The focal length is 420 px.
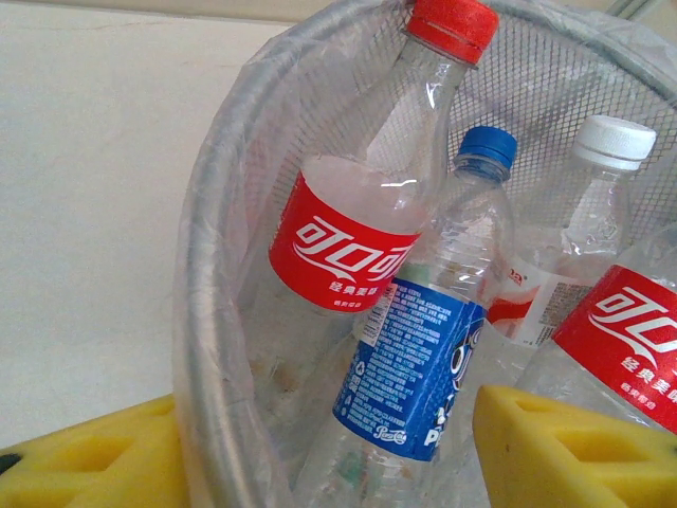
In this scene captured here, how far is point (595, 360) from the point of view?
182 mm

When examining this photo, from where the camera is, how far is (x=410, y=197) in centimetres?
17.2

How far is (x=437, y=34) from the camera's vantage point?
0.487 feet

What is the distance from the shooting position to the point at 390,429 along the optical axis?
197 mm

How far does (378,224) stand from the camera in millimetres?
167

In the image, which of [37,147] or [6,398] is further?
[37,147]

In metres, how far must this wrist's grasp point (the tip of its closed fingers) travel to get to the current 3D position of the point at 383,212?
0.091

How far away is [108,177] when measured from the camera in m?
0.375

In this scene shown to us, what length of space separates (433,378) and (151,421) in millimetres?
147

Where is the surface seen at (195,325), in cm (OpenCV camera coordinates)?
(-2.8, 1.4, 8.1)

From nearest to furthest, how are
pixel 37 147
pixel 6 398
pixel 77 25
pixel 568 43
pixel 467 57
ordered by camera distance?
pixel 467 57
pixel 568 43
pixel 6 398
pixel 37 147
pixel 77 25

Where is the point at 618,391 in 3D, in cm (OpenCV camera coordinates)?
(11.9, 5.8, 17.5)

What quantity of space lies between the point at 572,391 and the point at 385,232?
11.4 cm

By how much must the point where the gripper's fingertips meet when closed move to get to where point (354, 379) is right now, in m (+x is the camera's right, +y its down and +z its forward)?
(0.006, 0.028, 0.114)

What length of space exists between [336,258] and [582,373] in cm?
12.3

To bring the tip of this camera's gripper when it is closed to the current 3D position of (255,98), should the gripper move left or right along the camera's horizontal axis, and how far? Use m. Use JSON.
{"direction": "left", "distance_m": 0.026}

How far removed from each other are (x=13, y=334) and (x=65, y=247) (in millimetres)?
76

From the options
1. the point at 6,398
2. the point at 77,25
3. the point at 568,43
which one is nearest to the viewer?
the point at 568,43

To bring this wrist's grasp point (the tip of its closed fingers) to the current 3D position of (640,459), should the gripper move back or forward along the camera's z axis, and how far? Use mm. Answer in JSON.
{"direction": "back", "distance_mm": 31}

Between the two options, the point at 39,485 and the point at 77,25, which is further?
the point at 77,25

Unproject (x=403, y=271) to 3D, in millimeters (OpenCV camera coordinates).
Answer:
(31, 9, 200)

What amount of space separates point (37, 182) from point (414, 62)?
0.349 metres

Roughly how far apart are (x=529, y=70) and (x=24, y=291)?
0.376 metres

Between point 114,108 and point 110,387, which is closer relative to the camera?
point 110,387

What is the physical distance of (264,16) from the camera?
53.5 centimetres

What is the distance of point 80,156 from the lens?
1.230 ft

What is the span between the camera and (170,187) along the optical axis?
391 millimetres
